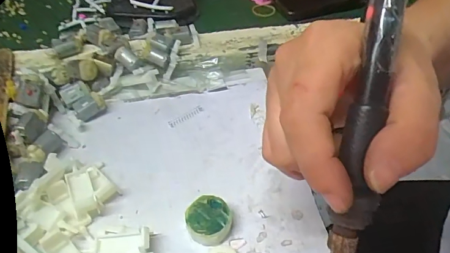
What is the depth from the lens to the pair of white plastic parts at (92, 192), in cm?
29.9
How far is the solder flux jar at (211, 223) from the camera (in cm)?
27.8
